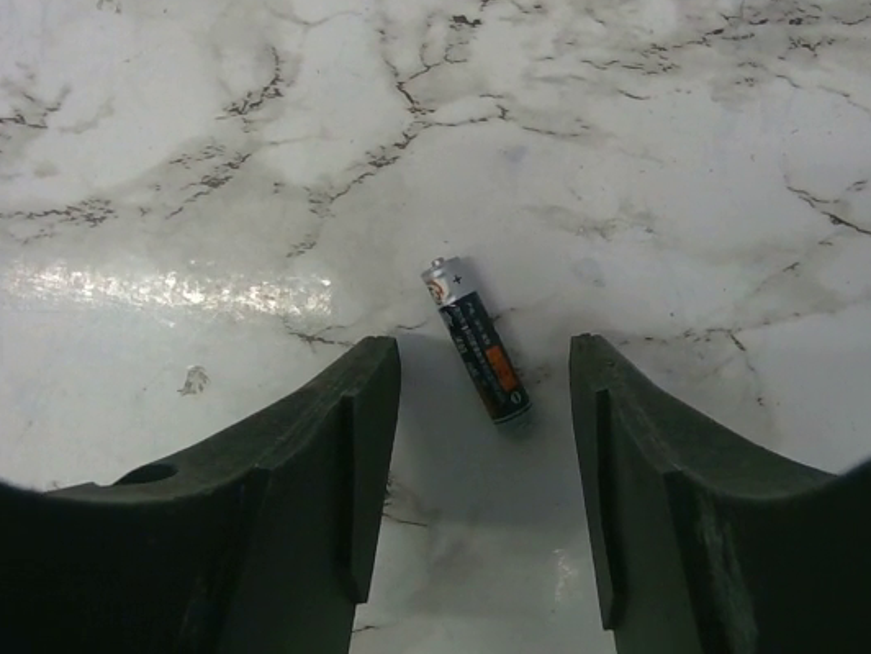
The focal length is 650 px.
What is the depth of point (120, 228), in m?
0.153
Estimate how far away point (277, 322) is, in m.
0.153
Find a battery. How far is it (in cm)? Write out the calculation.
Position in the image: (452, 289)
Endpoints: (438, 260), (515, 418)
Span in the image = sqrt((515 - 438)**2 + (418 - 260)**2) = 176 px
True span ~ 4.0 cm
Depth = focal length * true span / span in the image = 650 * 4.0 / 176 = 14.8 cm
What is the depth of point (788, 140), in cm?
15.5
